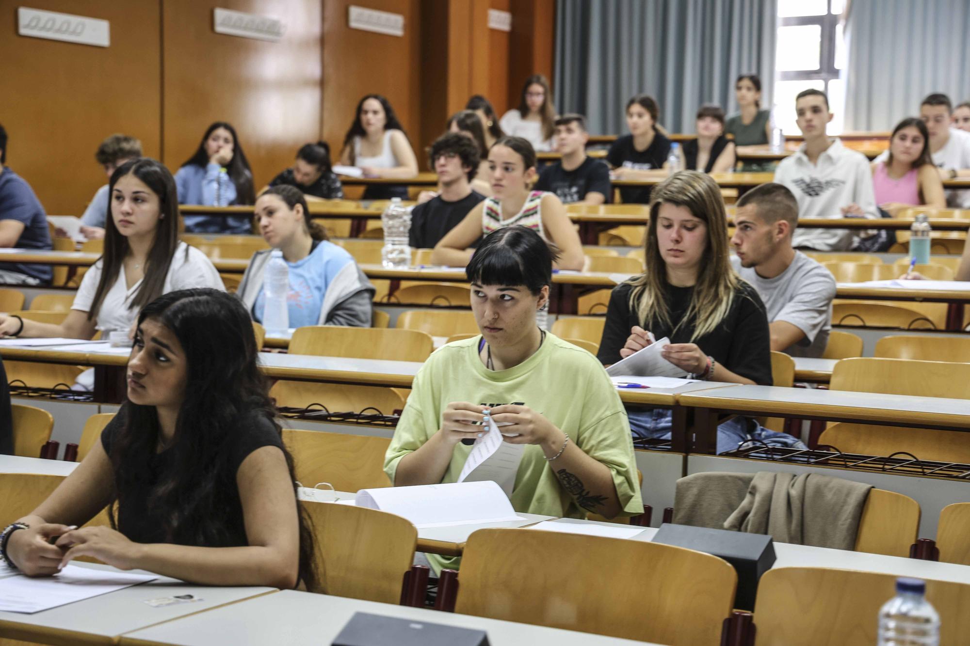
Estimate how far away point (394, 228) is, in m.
5.855
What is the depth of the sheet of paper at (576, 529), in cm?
199.8
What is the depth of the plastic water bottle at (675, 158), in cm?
820.3
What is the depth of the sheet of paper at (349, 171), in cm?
787.1
